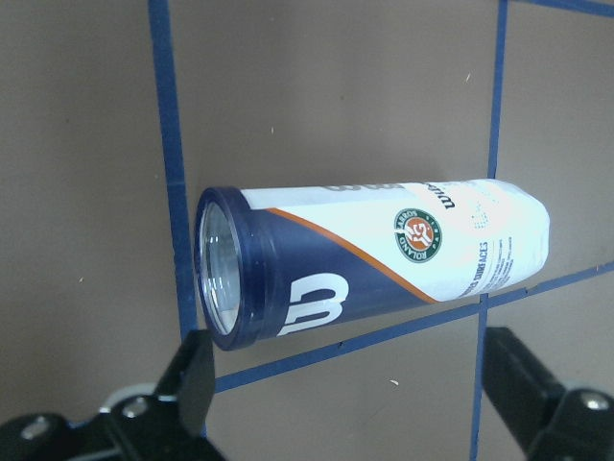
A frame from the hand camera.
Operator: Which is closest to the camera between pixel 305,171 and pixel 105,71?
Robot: That would be pixel 105,71.
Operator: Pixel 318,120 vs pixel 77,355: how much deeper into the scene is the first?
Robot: 0.042m.
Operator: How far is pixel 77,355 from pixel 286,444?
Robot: 0.150m
